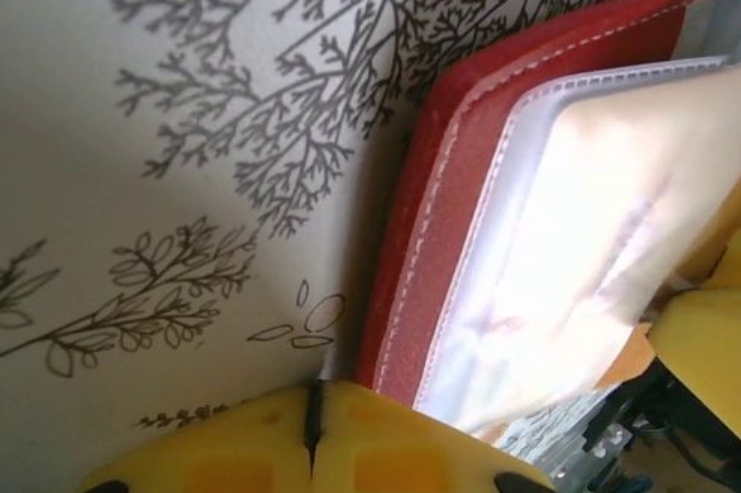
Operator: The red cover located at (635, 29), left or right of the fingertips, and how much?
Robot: right: 4.3 centimeters
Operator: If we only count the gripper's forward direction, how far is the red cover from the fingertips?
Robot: 1.1 centimeters
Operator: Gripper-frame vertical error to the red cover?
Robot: up: 5.8 centimeters
